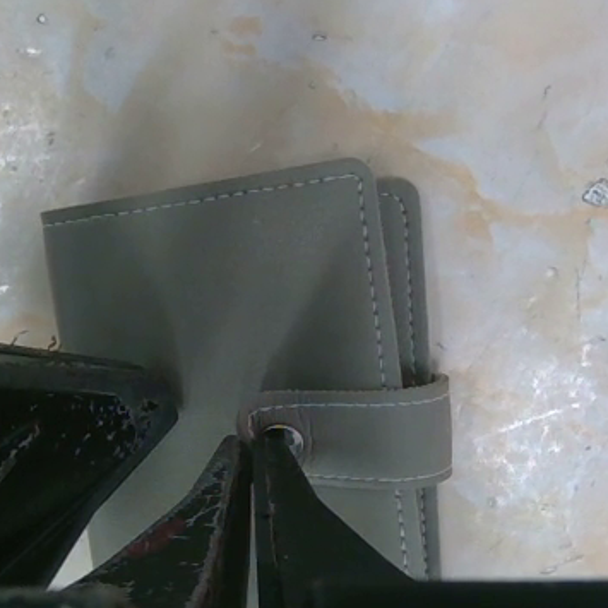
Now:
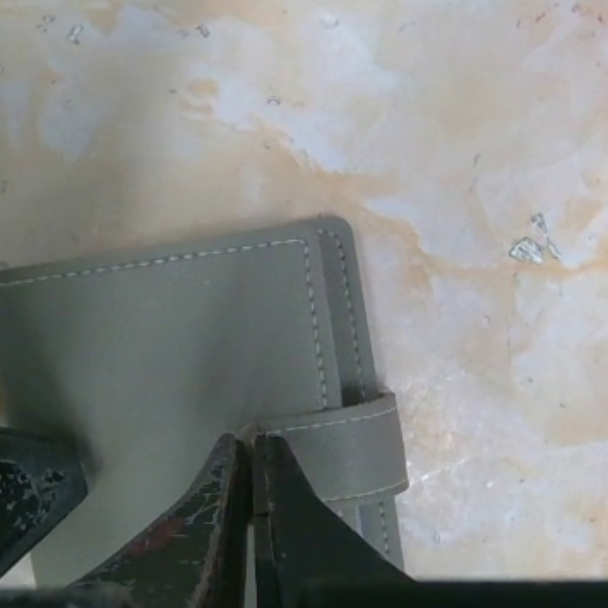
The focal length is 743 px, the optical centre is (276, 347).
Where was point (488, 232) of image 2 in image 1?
[558, 173]
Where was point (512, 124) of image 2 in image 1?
[591, 48]
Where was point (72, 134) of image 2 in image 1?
[115, 82]
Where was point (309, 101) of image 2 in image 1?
[357, 35]
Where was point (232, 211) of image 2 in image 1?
[275, 157]
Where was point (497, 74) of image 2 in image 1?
out of view
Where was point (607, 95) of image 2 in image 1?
out of view
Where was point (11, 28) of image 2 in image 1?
out of view
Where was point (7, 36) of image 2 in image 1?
out of view
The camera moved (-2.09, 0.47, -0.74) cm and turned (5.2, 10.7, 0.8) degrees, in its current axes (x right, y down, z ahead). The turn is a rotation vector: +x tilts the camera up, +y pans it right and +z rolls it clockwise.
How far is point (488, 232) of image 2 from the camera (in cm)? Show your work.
Same point in image 1: (558, 173)
Lens distortion: small
With the camera's turn undone = (558, 173) rotated by (-5.2, -10.7, -0.8) degrees = (403, 247)
Disparity in x = 403 − 488 = -85 px
Pixels from centre = 403 − 276 = 127 px
Depth = (focal length × move right − pixels from centre × move ahead) / disparity = (743 × (-2.09) − 127 × (-0.74)) / (-85) = (-1552.87 − (-93.98)) / (-85) = -1458.89 / (-85) = 17.2 cm
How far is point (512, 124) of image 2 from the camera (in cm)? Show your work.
Same point in image 1: (591, 48)
Lens distortion: small
With the camera's turn undone = (591, 48) rotated by (-5.2, -10.7, -0.8) degrees = (427, 135)
Disparity in x = 427 − 512 = -85 px
Pixels from centre = 427 − 276 = 151 px
Depth = (focal length × move right − pixels from centre × move ahead) / disparity = (743 × (-2.09) − 151 × (-0.74)) / (-85) = (-1552.87 − (-111.74)) / (-85) = -1441.13 / (-85) = 17.0 cm
